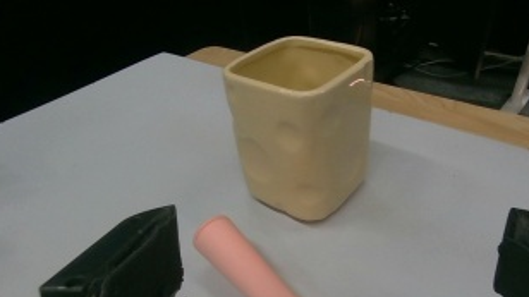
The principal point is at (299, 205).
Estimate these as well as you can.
With axes x right, y up, z backward, give the vector in cm that goes from the camera to the cup.
0.1, 4.6, -22.7

What is the position of the hairbrush in cm, measured from the camera along the axes x right, y up, z backward?
-1.1, -5.0, -21.7

